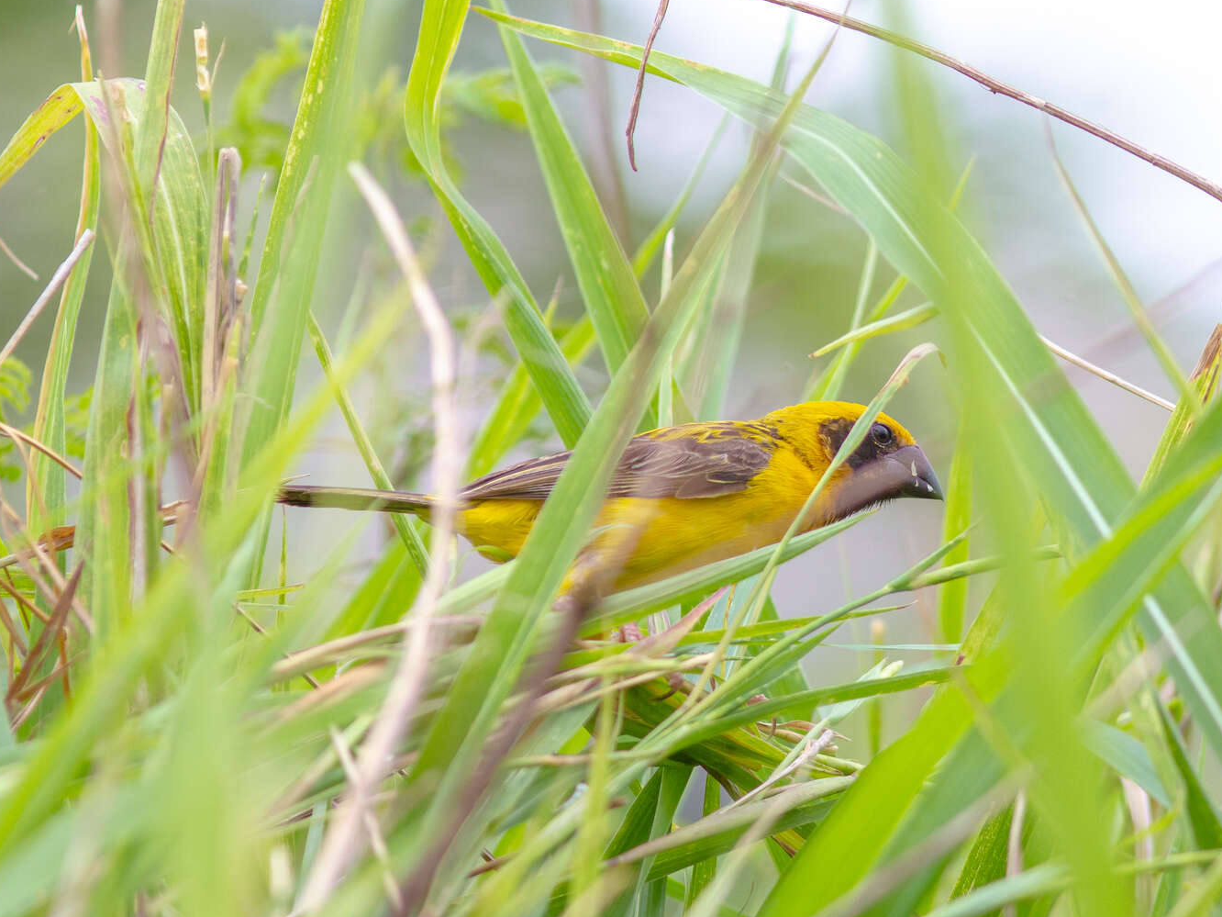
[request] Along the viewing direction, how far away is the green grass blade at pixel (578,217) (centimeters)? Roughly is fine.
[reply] Close to 38 cm.
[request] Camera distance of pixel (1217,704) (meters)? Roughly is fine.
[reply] Close to 0.25 m.
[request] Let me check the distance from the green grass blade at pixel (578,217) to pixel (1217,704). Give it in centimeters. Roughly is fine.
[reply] It comes to 20 cm.
